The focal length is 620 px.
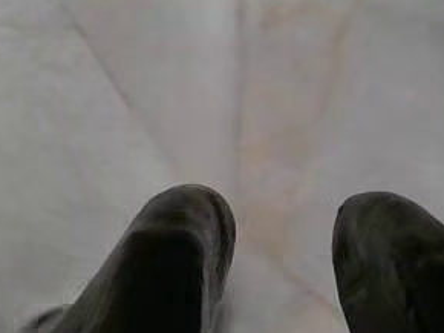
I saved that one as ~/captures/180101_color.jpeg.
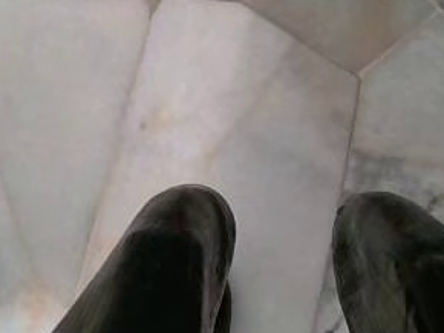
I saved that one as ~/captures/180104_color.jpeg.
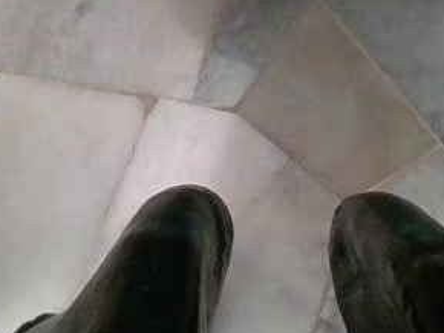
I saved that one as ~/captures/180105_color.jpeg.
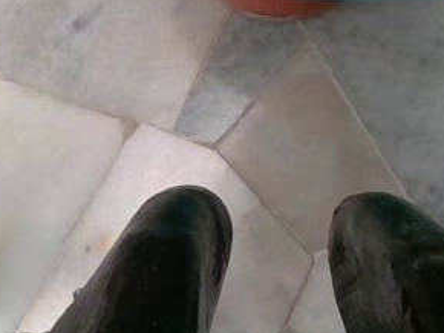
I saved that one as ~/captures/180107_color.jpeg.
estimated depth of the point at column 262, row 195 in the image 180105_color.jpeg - 63.6 centimetres
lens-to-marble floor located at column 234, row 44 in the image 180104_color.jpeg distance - 65.3 centimetres
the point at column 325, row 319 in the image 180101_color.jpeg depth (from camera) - 61.2 centimetres
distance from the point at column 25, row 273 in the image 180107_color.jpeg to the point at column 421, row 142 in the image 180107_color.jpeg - 43.3 centimetres
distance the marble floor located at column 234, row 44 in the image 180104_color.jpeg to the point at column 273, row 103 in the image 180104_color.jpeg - 7.6 centimetres
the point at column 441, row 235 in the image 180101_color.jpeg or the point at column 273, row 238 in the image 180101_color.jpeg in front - the point at column 441, row 235 in the image 180101_color.jpeg
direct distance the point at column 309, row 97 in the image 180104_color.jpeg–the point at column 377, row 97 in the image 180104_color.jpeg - 7.1 centimetres
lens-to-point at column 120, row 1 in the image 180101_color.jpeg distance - 63.8 centimetres
